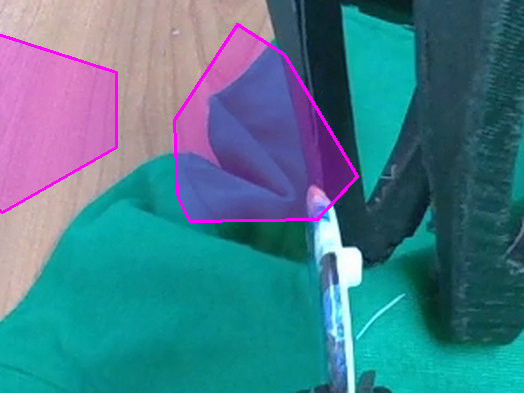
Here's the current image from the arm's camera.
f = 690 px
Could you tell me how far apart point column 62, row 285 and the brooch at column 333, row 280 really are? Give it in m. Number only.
0.153
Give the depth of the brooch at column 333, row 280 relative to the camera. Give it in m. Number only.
0.087
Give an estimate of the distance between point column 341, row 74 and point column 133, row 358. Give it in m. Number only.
0.105
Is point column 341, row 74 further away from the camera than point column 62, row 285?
no
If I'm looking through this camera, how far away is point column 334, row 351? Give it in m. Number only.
0.084
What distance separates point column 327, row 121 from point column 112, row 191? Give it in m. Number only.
0.121
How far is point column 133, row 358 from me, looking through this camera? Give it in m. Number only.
0.199
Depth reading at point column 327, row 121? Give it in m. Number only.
0.143
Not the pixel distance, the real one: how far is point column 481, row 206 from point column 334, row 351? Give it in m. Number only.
0.035
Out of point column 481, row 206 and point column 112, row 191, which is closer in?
point column 481, row 206
